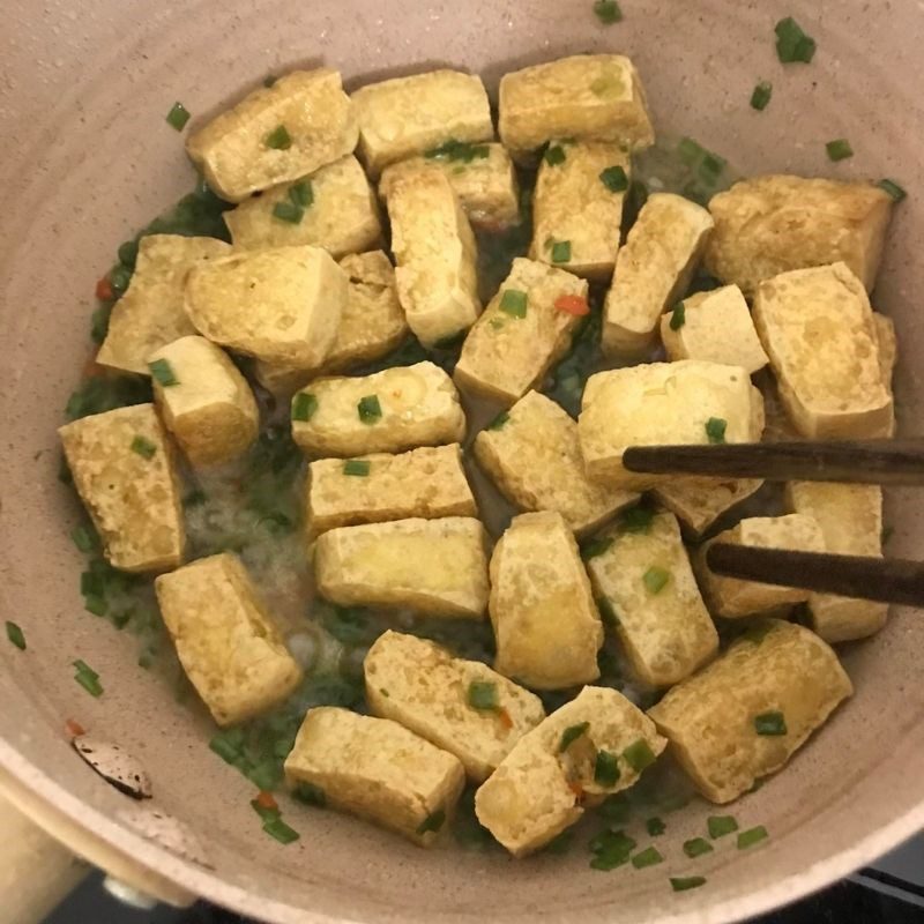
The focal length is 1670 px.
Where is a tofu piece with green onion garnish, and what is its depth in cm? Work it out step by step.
Location: (752, 707)
Edges: (680, 765), (828, 647)
Apparent size = √((828 - 680)² + (765 - 647)²) = 189 px
True size ≈ 4.6 cm
Depth = focal length · true size / apparent size = 1670 · 4.6 / 189 = 40.6 cm
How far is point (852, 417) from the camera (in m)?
0.425
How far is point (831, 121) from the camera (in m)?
0.451
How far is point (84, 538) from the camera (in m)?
0.425
